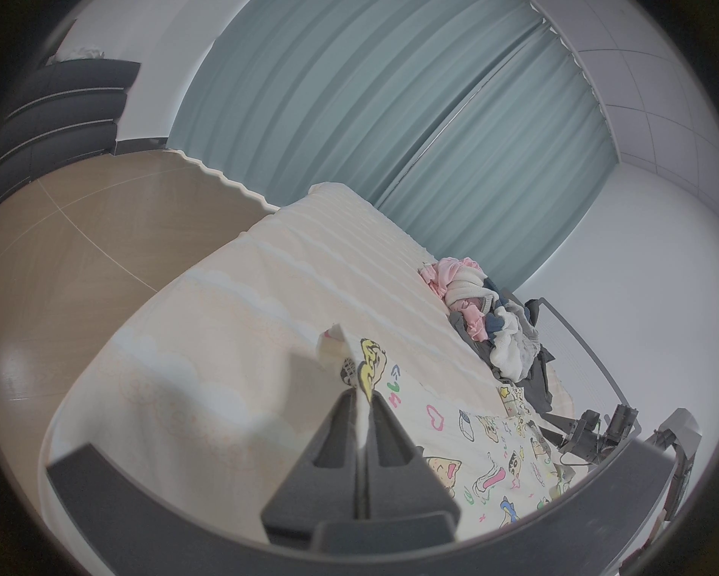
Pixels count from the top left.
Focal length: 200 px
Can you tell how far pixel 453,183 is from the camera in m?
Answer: approx. 1.191 m
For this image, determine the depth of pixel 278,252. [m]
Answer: approx. 0.205 m
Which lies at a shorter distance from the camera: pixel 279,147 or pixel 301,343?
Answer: pixel 301,343
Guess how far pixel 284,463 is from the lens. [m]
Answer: approx. 0.074 m
